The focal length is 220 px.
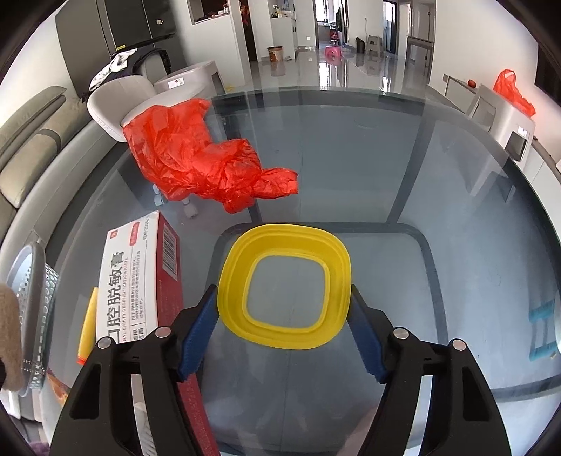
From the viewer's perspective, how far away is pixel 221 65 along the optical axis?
5.053 feet

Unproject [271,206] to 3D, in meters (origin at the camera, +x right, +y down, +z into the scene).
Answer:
(-0.008, -0.027, 0.179)

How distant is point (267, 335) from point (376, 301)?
7.0 cm

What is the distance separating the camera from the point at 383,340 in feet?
0.229

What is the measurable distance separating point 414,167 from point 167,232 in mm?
249

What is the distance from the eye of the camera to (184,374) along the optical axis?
60mm

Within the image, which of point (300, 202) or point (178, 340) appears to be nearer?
point (178, 340)

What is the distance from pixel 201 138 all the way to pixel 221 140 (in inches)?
4.71

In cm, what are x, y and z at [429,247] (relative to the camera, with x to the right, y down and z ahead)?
(11.7, 0.6, 14.1)

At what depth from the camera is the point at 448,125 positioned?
0.274 meters

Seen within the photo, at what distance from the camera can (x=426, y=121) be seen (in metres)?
0.275

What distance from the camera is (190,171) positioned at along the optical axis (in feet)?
0.466

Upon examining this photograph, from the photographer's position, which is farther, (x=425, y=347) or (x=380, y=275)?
(x=380, y=275)

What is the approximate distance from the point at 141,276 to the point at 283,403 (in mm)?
107

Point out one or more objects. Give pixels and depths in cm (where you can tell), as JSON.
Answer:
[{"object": "dark glass tabletop", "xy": [438, 175]}, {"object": "red-and-white toothpaste carton", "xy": [140, 277], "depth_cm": 10.2}, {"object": "crumpled red plastic bag", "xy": [203, 164], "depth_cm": 13.8}]

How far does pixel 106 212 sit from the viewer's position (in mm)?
205

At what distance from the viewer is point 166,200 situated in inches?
7.91

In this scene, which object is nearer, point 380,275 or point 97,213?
point 380,275
